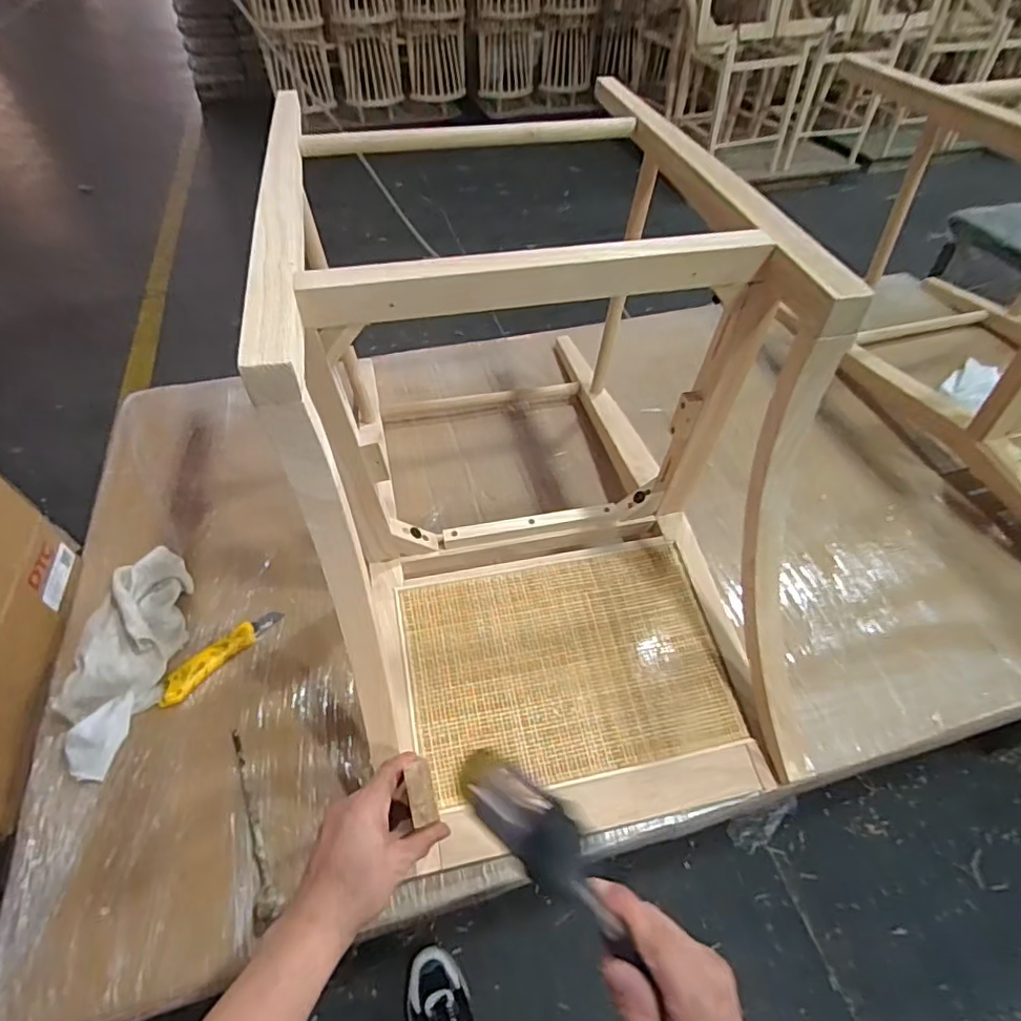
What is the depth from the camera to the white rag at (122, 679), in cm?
75.6
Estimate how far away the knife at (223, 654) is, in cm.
78.4
